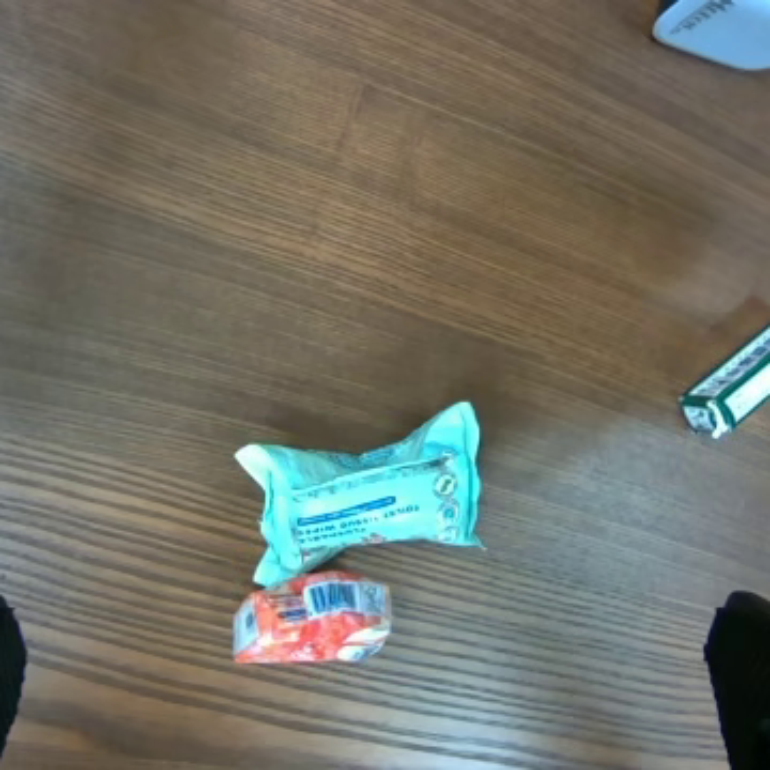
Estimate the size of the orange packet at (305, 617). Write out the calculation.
Actual span ~ 7.3 cm
Edges: (236, 617), (388, 617)
Apparent span = 388 - 236 = 152 px
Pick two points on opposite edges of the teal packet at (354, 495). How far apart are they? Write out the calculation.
Actual span ~ 10.8 cm
Edges: (264, 513), (479, 472)
Apparent span = sqrt((479 - 264)**2 + (513 - 472)**2) = 219 px
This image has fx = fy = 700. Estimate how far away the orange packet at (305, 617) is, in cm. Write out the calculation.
Depth = focal length * actual span / apparent span = 700 * 7.3 / 152 = 33.6 cm
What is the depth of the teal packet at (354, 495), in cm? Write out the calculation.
Depth = focal length * actual span / apparent span = 700 * 10.8 / 219 = 34.5 cm
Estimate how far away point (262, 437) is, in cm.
36.0
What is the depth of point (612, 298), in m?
0.408
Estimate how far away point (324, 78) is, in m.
0.348
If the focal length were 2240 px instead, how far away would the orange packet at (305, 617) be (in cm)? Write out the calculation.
Depth = focal length * actual span / apparent span = 2240 * 7.3 / 152 = 107.6 cm
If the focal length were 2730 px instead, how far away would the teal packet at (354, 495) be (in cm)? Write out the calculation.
Depth = focal length * actual span / apparent span = 2730 * 10.8 / 219 = 134.6 cm
